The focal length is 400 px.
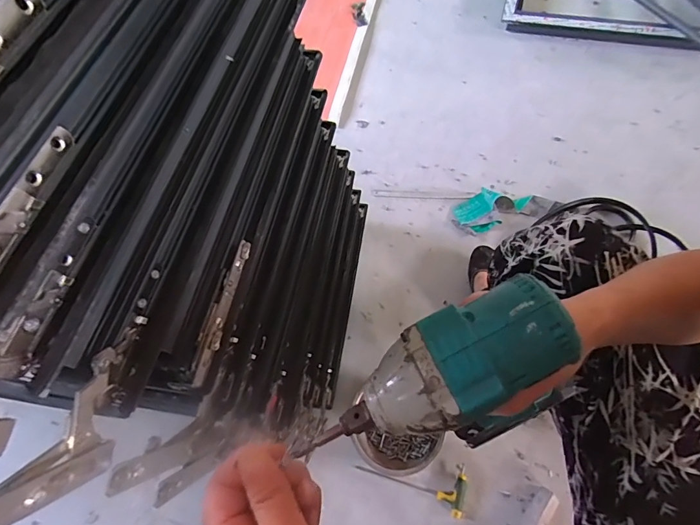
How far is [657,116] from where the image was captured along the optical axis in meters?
1.056

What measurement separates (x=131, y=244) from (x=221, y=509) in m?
0.205

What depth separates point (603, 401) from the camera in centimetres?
38.7

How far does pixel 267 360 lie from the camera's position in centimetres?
53.8

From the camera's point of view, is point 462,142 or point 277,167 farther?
point 462,142

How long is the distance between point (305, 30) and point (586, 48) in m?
1.067

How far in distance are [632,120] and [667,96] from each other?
11.9 centimetres

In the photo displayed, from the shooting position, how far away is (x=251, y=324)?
1.637 feet

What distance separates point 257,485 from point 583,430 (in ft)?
1.117

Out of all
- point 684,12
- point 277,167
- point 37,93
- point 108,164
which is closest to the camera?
point 37,93

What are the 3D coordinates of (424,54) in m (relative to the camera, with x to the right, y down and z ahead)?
(0.262, -0.733, 1.345)

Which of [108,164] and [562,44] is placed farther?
[562,44]

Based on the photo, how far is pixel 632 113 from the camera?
1077 millimetres

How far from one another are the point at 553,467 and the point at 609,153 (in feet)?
2.670

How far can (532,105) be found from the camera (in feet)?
3.714

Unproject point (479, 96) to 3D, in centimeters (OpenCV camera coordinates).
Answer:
(40.5, -51.7, 118.4)

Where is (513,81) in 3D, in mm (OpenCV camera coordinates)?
(509, -563, 1173)

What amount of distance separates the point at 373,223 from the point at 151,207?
75.6 centimetres

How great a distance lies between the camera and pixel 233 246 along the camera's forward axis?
0.412 metres

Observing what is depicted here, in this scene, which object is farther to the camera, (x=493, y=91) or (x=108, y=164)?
(x=493, y=91)

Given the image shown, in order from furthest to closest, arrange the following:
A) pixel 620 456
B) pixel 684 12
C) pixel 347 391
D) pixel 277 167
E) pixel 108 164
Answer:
pixel 684 12 > pixel 347 391 > pixel 277 167 > pixel 620 456 > pixel 108 164

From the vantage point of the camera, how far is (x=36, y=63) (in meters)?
0.180

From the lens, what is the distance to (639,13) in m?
1.142
